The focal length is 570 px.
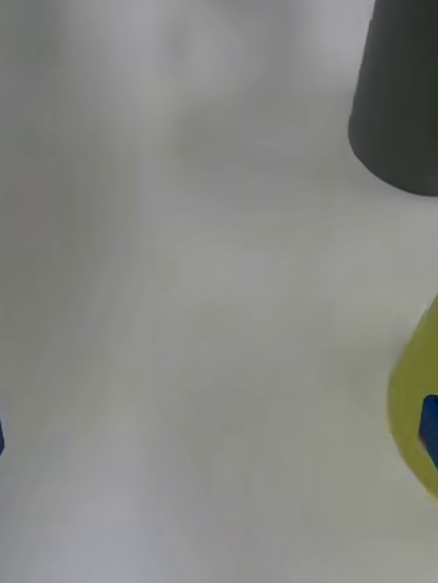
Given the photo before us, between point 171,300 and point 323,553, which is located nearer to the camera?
point 323,553

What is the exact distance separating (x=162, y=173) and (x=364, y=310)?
24.0cm

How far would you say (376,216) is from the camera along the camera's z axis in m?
0.562

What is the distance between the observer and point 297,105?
2.093 ft

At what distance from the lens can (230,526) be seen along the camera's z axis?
1.347 ft

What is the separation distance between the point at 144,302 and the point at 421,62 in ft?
1.006

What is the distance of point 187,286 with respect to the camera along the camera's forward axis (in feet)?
1.660

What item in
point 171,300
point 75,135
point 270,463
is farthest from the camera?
point 75,135

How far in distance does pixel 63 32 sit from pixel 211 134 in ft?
0.807

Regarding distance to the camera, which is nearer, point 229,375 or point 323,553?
point 323,553

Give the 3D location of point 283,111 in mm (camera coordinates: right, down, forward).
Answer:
(74, -205, 632)

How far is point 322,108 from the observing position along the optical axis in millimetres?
639

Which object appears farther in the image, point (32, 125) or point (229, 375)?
point (32, 125)

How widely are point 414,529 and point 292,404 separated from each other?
124mm

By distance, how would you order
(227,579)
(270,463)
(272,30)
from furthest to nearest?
1. (272,30)
2. (270,463)
3. (227,579)

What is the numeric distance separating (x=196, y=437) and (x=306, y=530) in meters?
0.103

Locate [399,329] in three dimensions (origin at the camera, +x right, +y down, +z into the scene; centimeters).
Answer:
(15.9, 3.3, 49.9)

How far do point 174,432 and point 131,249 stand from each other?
0.572 feet

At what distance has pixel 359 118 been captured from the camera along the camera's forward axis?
576mm

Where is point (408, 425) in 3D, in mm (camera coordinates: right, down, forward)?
(142, 100, 430)

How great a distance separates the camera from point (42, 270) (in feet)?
1.643

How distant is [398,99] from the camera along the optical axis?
0.499 m

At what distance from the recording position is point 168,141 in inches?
23.35
